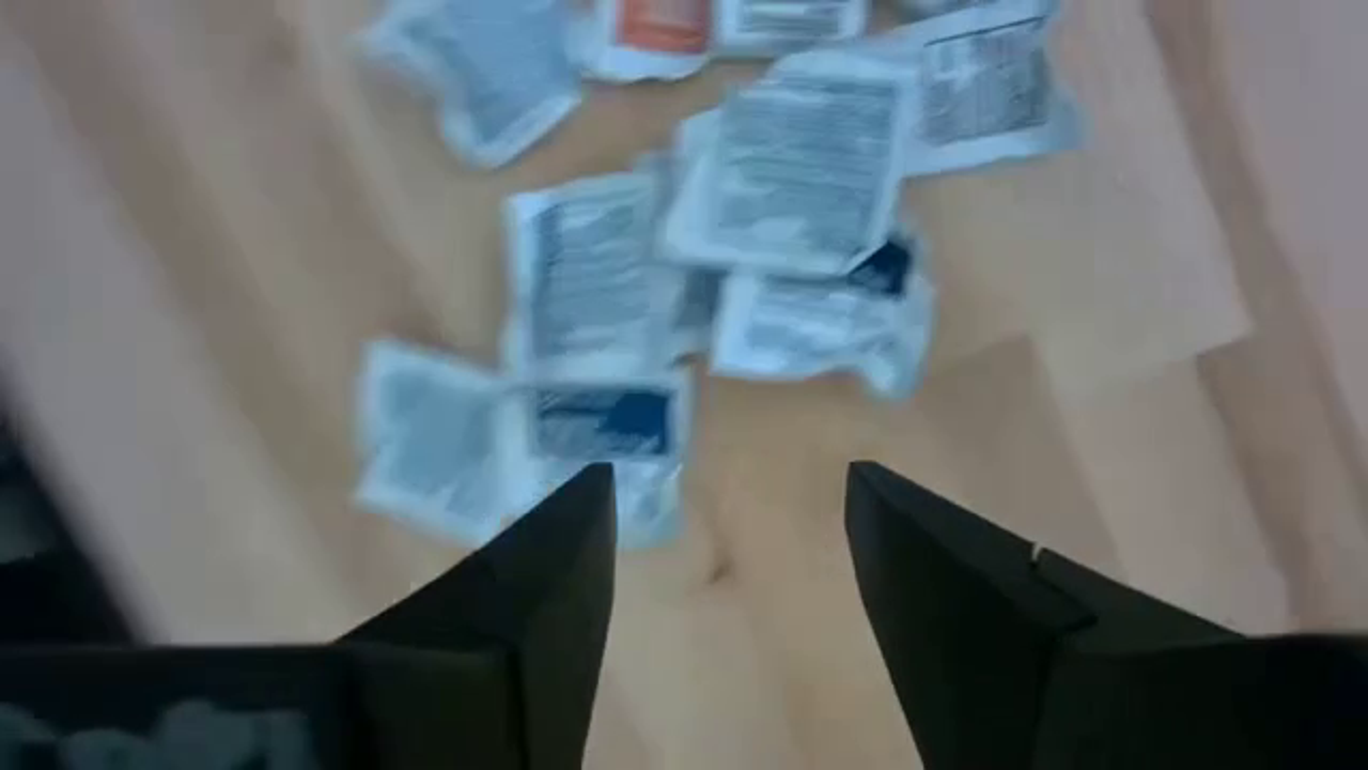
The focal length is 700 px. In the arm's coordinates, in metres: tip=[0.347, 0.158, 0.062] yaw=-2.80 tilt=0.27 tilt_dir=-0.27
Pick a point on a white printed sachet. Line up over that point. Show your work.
White printed sachet: at (804, 328)
Spot straight below the gripper: (781, 405)
Gap right in the image ≈ 0.005 m
Gap up in the image ≈ 0.020 m
Image right, in the arm's axes = (cos(yaw), sin(yaw)) = (cos(-2.80), sin(-2.80)) = (-0.942, -0.335)
Image up, in the arm's axes = (-sin(yaw), cos(yaw)) = (0.335, -0.942)
Move = gap right * image right + gap up * image up = 0.005 * (-0.942, -0.335) + 0.020 * (0.335, -0.942) = (0.002, -0.021) m
Goal = tip + move = (0.347, 0.158) + (0.002, -0.021) = (0.349, 0.137) m
Length of the move = sqrt(0.002^2 + (-0.021)^2) = 0.021 m
Lined up already (within 0.02 m)? 0.021 >= 0.02, so no
